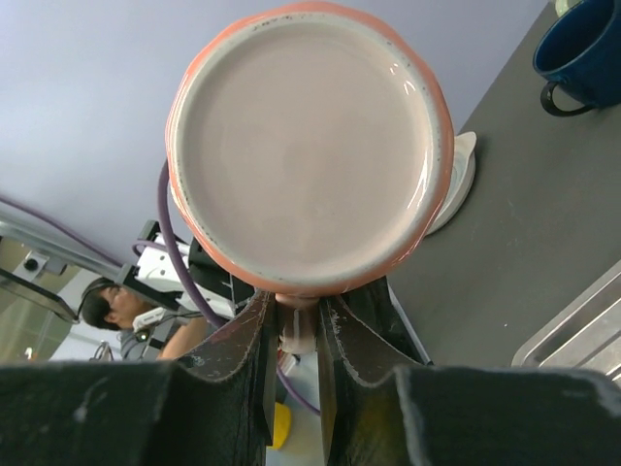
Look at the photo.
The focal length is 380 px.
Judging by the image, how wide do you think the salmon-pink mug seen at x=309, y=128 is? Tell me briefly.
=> Measured across, the salmon-pink mug seen at x=309, y=128 comes to 74 millimetres.
